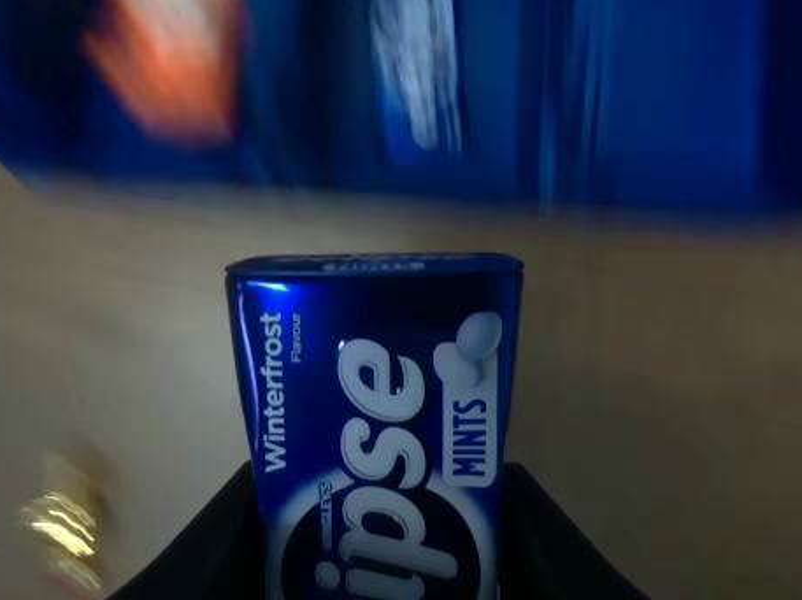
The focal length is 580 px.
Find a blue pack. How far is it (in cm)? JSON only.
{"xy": [372, 335], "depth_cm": 6.8}
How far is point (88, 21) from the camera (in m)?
0.200
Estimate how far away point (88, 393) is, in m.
0.230
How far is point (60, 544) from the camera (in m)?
0.230
